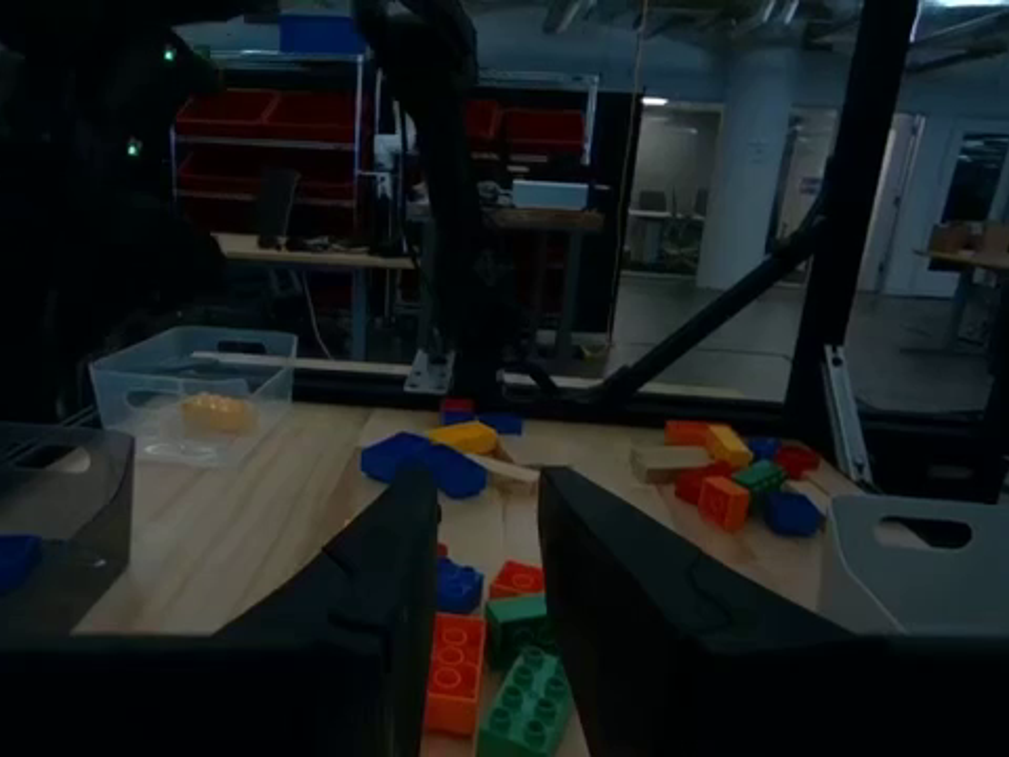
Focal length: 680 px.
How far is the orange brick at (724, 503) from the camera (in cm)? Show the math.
Actual size ≈ 3.8 cm
Endpoints: (701, 492), (746, 514)
Size in pixels = √((746 - 701)² + (514 - 492)²) = 50 px
Distance = focal length × actual size / size in pixels = 680 × 3.8 / 50 = 51.7 cm
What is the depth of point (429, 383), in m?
0.79
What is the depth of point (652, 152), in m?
3.98
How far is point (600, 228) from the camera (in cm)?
285.1
